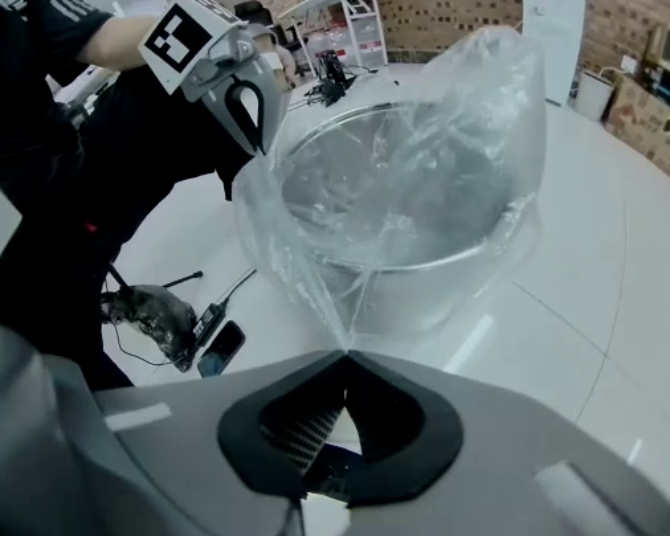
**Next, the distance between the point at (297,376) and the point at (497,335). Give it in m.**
About 0.393 m.

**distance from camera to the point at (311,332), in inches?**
About 16.6 in.

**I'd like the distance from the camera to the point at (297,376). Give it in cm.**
About 7.9 cm.

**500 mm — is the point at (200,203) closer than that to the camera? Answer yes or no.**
No.

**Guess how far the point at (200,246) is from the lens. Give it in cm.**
About 69.8 cm.

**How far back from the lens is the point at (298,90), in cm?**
About 144.2 cm.

